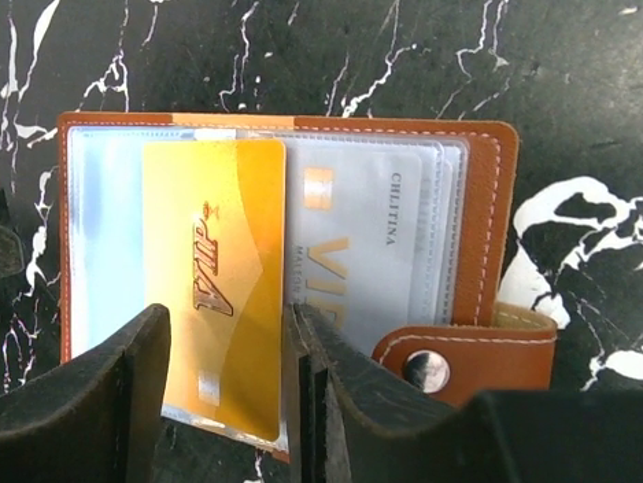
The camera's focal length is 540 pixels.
**relative to the gold VIP credit card seen at x=220, y=280, is the card holder seen at x=490, y=221 left or right in the picture?**
right

**Measured against the silver credit card seen at x=364, y=249, does the gold VIP credit card seen at x=220, y=280 sit left or right in the frame?**
left

